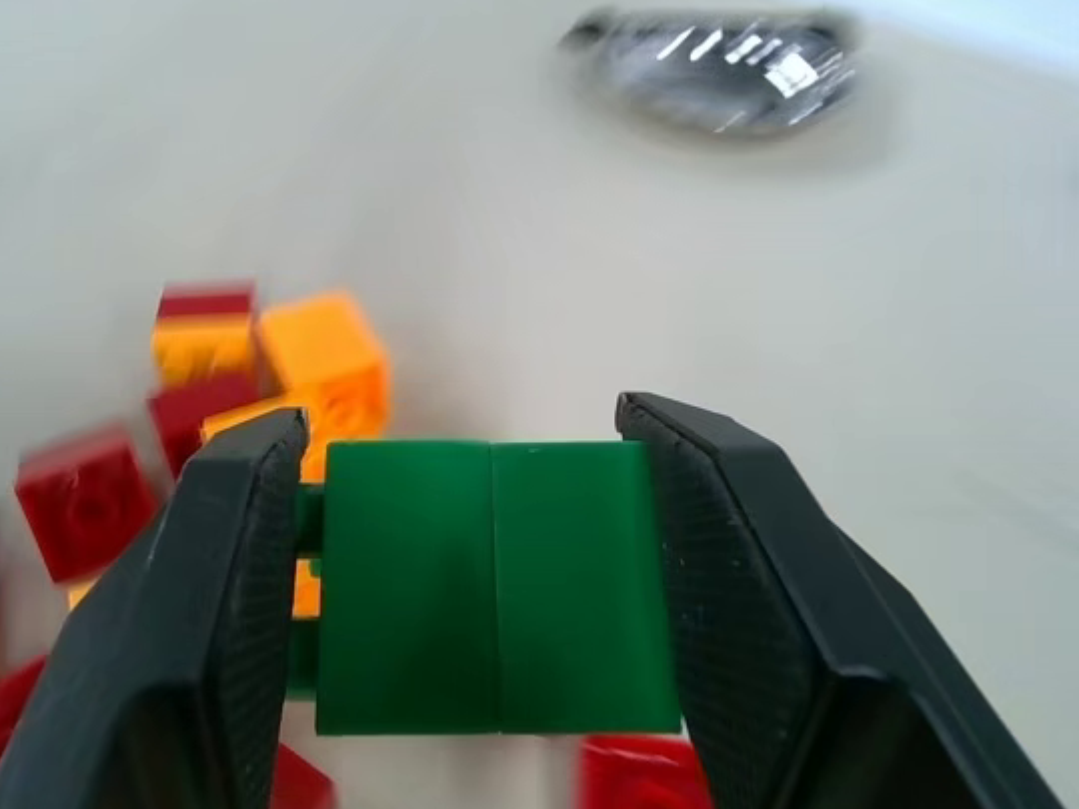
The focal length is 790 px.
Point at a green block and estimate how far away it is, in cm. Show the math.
Location: (495, 585)
Opposite edges: (322, 588), (662, 586)
Span in pixels = √((662 - 322)² + (588 - 586)²) = 340 px
Actual span ≈ 3.7 cm
Depth = focal length × actual span / span in pixels = 790 × 3.7 / 340 = 8.6 cm
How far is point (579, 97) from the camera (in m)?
0.441
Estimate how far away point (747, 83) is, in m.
0.423
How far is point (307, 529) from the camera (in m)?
0.091
